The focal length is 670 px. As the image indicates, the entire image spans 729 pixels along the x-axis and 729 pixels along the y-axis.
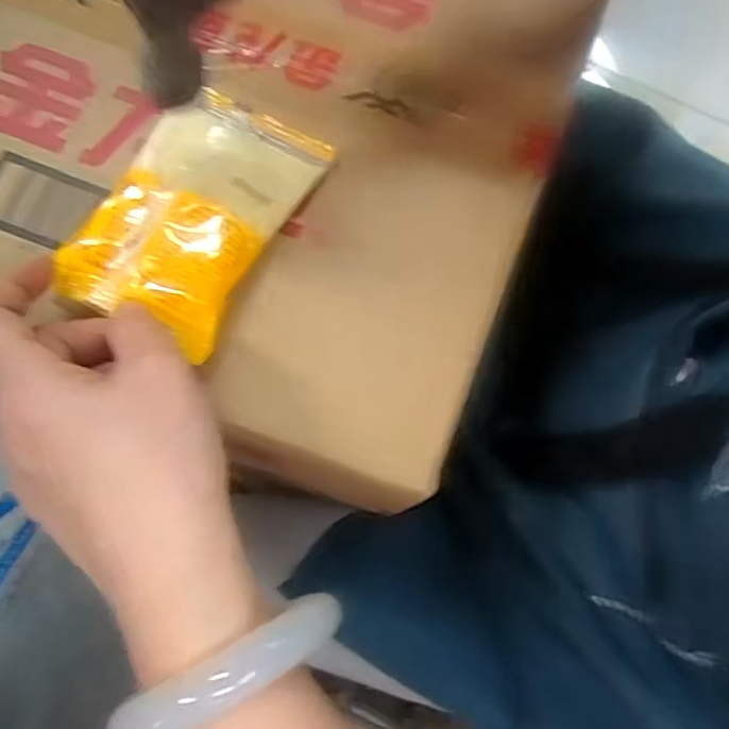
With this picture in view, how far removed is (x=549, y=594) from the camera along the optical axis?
0.395 m

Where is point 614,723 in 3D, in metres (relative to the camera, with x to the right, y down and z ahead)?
(0.140, 0.200, 0.373)

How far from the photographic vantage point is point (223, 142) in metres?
0.286

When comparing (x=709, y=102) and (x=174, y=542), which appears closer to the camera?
(x=174, y=542)

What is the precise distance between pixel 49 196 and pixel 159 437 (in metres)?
0.149

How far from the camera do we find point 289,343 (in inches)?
10.84

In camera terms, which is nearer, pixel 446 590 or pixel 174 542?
pixel 174 542

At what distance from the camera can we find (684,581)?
1.100 feet

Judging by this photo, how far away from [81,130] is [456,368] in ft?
0.634

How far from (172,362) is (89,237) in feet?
0.289

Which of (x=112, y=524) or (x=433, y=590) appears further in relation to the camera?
(x=433, y=590)

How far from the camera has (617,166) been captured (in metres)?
0.487

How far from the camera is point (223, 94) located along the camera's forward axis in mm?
297

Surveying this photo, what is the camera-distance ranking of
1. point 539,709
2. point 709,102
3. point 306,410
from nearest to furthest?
point 306,410
point 539,709
point 709,102

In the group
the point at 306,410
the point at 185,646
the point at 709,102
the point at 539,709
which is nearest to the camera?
the point at 185,646

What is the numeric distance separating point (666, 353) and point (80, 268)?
0.305 metres

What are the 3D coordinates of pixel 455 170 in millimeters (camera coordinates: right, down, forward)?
(40, -85, 293)

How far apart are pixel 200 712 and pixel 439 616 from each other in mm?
253

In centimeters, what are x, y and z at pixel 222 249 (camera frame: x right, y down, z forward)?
(-5.6, -4.6, 26.5)

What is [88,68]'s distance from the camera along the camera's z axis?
0.299 metres

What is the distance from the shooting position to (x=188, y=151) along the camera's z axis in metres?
0.282

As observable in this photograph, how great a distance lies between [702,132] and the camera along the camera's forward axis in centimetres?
115.0

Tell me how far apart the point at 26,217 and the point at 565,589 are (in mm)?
345
